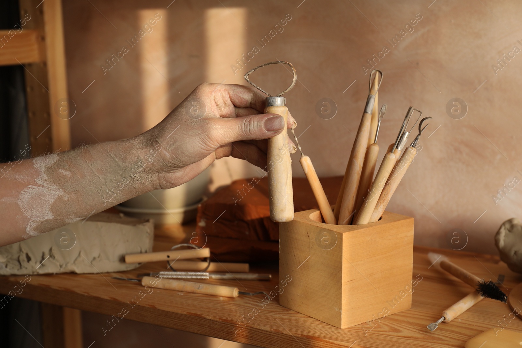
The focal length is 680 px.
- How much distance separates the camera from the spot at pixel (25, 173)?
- Approximately 89.2 centimetres.
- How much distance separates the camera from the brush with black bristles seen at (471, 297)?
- Approximately 87.8 centimetres.
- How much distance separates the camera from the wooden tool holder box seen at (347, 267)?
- Approximately 81.1 centimetres.
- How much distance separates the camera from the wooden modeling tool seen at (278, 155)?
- Approximately 81.9 centimetres.
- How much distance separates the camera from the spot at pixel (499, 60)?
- Approximately 105.6 centimetres.
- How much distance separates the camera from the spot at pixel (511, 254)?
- Approximately 95.9 centimetres.
